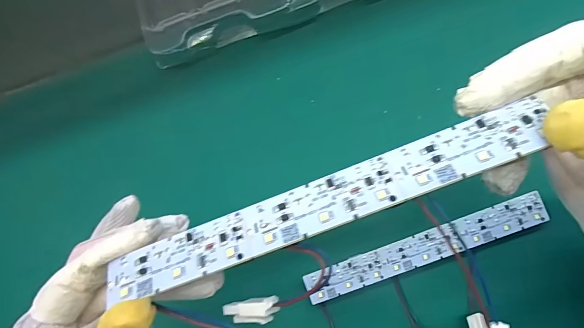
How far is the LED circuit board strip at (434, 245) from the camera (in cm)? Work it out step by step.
Endpoints: (305, 288), (543, 201)
True size: about 20.1 cm
Size in pixels = sqrt((543 - 305)^2 + (288 - 201)^2) = 253 px
Focal length: about 370 px
Distance from the camera = focal length * true size / size in pixels = 370 * 20.1 / 253 = 29.4 cm
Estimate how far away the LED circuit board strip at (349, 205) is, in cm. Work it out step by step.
Endpoints: (106, 288), (541, 122)
True size: about 18.7 cm
Size in pixels = sqrt((541 - 106)^2 + (288 - 122)^2) = 466 px
Distance from the camera = focal length * true size / size in pixels = 370 * 18.7 / 466 = 14.8 cm
